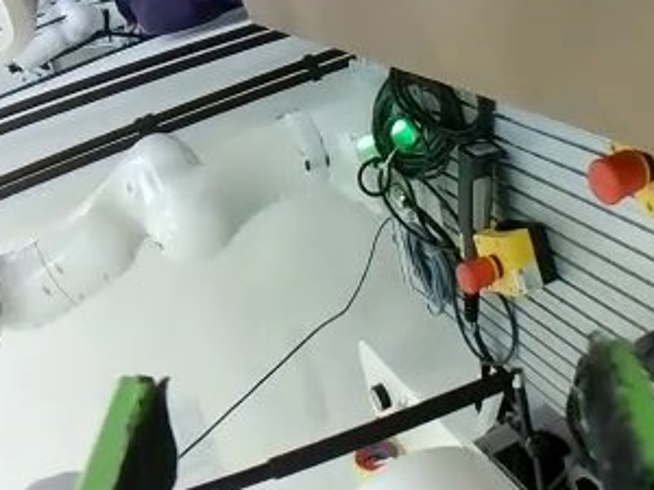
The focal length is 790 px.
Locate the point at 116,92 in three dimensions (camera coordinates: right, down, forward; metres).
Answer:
(-0.466, -0.328, 1.667)

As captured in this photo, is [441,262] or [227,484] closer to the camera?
[227,484]

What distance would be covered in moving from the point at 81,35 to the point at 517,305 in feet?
8.084

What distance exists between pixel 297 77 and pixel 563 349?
1069 mm

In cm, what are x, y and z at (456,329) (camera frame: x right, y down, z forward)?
(21.7, 14.6, 131.4)

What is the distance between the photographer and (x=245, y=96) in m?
1.757

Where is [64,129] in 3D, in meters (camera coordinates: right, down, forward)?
(-0.594, -0.249, 1.691)

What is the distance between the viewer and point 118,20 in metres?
2.944

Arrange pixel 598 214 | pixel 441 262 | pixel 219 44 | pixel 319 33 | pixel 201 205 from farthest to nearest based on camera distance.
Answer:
pixel 219 44
pixel 441 262
pixel 201 205
pixel 319 33
pixel 598 214

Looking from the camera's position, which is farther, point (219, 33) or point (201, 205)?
point (219, 33)

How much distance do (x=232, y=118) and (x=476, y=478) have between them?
4.789 ft

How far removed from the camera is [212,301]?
1824 millimetres

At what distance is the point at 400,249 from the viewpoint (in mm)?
1303

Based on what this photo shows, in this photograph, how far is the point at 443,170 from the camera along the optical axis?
1.015 metres

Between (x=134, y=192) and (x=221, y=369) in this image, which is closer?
(x=134, y=192)

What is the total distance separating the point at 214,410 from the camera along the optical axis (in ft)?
5.943

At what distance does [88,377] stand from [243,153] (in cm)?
91.5

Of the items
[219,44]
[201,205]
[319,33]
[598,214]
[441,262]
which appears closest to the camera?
[598,214]

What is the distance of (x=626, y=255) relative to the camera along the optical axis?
2.432ft

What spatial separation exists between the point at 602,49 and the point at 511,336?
2.161 feet

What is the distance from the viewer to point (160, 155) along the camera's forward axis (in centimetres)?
102.8

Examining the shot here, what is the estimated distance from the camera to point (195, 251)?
1.025 metres

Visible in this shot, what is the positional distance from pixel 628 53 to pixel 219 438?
1553 millimetres
